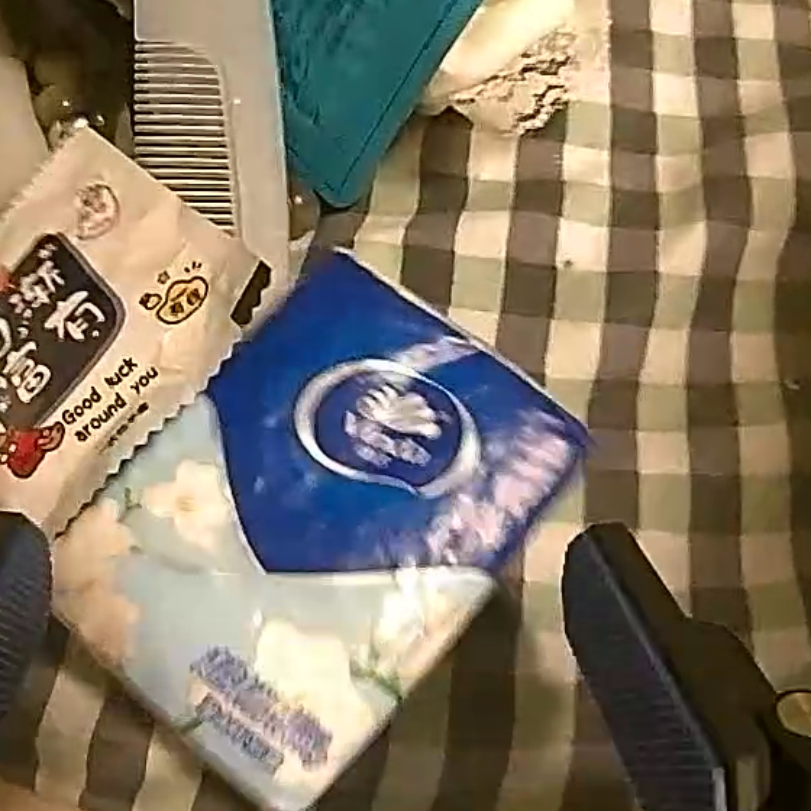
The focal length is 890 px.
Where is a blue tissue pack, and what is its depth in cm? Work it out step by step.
Location: (313, 529)
Edges: (183, 411), (452, 645)
Span in pixels = sqrt((452 - 183)^2 + (645 - 411)^2) = 357 px
Real span: about 4.8 cm
Depth = focal length * real span / span in pixels = 890 * 4.8 / 357 = 12.0 cm
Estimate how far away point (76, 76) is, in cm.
17.1
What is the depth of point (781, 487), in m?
0.129
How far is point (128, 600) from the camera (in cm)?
11.2
